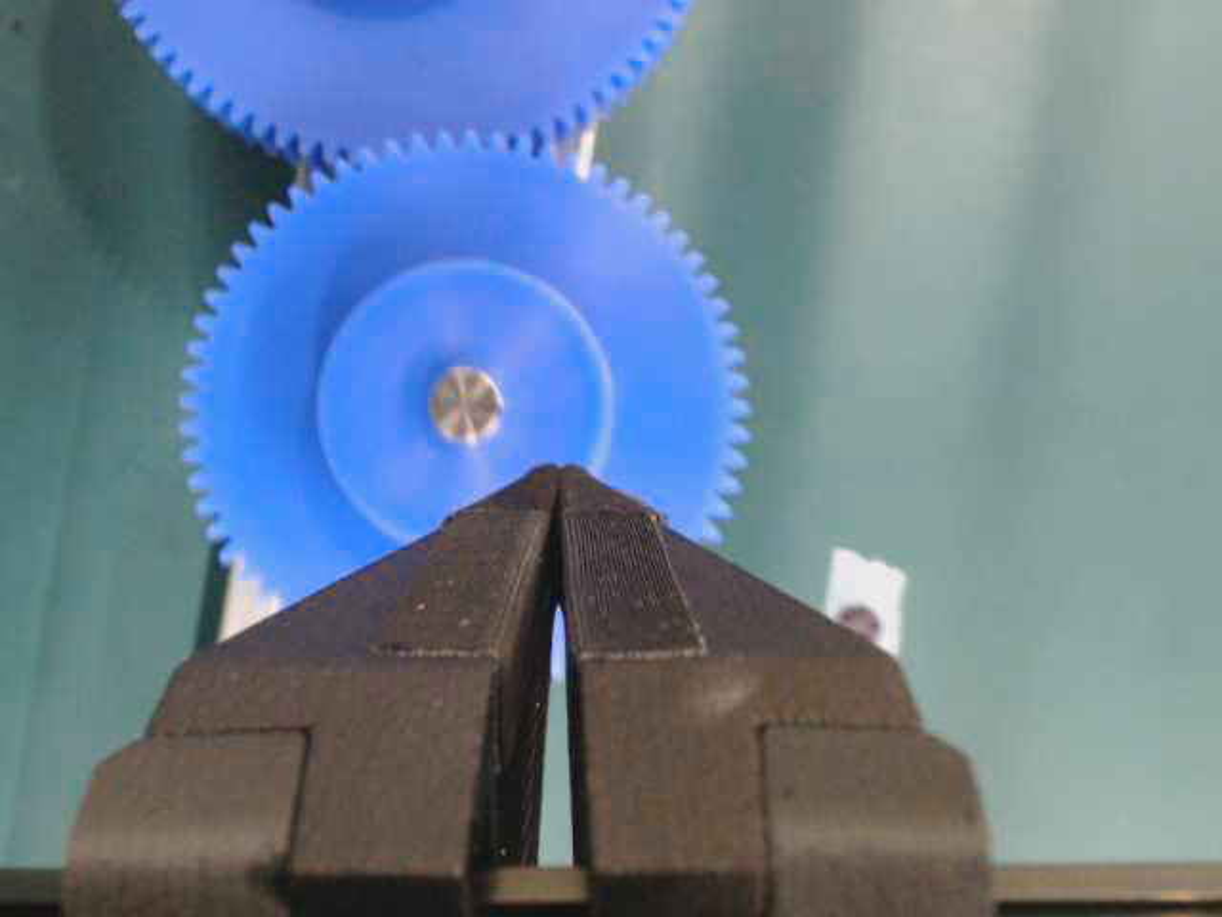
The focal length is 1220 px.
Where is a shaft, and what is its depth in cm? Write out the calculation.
Pixel: (468, 405)
Edge pixels: (466, 367), (466, 444)
Apparent size = 444 - 367 = 77 px
Actual size ≈ 1.3 cm
Depth = focal length · actual size / apparent size = 1220 · 1.3 / 77 = 20.6 cm
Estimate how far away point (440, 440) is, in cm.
20.3
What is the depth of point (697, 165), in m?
0.300
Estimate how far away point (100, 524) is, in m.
0.278
